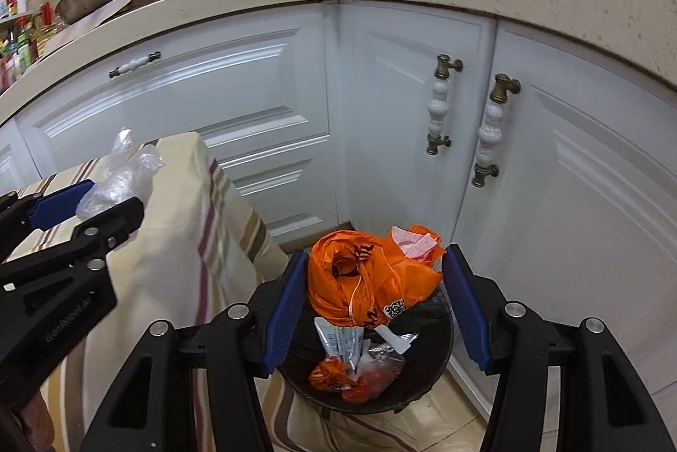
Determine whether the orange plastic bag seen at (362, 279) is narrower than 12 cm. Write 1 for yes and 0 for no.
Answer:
1
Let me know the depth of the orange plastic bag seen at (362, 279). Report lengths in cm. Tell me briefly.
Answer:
The depth is 10.3 cm.
